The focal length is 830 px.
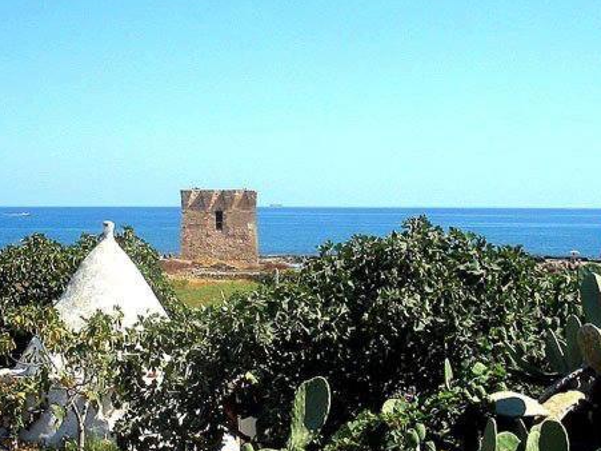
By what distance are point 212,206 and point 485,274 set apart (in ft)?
142

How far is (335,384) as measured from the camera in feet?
29.2

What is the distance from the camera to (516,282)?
28.7 ft

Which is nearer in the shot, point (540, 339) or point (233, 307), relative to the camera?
point (540, 339)

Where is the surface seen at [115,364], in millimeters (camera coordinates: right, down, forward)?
(-2226, 1674, 9718)

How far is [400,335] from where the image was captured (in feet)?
28.4

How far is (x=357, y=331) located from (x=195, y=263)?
40472 millimetres

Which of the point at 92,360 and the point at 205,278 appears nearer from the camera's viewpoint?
the point at 92,360

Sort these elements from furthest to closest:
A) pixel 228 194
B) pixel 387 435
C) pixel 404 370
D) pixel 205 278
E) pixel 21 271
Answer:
pixel 228 194
pixel 205 278
pixel 21 271
pixel 404 370
pixel 387 435

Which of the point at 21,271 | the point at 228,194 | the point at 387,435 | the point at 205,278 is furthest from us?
the point at 228,194

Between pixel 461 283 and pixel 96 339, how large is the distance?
435cm

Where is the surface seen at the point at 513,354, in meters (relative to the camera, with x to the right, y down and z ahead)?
(0.80, 0.49, 3.18)

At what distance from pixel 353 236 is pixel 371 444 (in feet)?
7.68

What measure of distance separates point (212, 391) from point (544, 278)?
3.77 meters

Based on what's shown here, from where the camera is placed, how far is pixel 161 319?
34.3 ft

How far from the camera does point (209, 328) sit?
928 centimetres

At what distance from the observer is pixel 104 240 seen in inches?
477

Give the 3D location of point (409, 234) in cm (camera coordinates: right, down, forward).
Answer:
(115, 10, 894)

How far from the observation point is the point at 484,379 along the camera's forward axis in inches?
232

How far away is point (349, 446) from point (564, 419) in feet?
17.9

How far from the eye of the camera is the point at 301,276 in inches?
366

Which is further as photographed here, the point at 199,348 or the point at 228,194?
the point at 228,194

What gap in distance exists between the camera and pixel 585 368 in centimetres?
245
